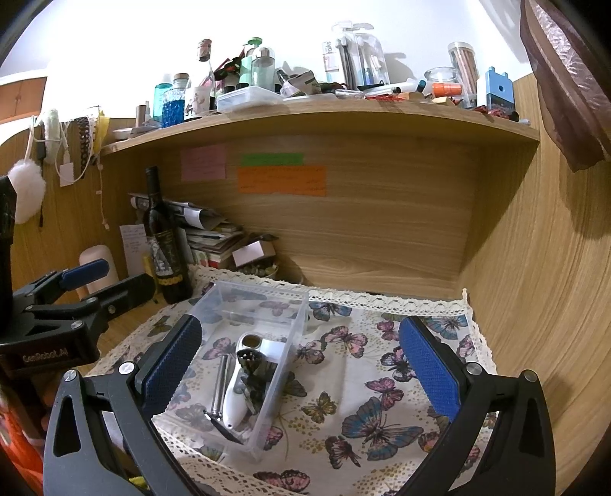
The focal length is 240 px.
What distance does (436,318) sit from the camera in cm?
37.4

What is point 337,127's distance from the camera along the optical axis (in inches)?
12.99

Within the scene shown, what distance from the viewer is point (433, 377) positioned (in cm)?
7.1

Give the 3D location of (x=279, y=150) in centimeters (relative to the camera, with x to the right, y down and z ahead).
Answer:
(-4.1, -21.3, 45.7)

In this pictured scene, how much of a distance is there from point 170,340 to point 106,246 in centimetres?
46.1

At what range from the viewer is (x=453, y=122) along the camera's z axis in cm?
19.1

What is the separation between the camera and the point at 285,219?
512mm

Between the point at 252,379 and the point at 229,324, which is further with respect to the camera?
the point at 229,324

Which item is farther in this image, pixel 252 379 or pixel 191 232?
pixel 191 232

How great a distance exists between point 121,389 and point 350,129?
41.4 centimetres

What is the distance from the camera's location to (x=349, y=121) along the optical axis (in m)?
0.271

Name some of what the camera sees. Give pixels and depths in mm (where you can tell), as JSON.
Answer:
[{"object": "dark wine bottle", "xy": [167, 244], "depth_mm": 409}, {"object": "clear plastic box", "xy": [290, 306]}, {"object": "metal rod", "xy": [220, 377], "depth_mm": 268}, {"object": "wooden wall", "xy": [541, 267]}]

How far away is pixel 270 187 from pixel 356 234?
0.208 metres

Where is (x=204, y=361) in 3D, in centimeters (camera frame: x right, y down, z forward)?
(-14.2, 16.2, 30.8)

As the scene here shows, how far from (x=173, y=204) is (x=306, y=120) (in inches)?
12.35

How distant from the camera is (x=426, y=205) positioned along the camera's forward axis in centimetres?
40.9

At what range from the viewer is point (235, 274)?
18.51 inches

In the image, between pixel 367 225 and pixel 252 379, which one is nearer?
pixel 252 379
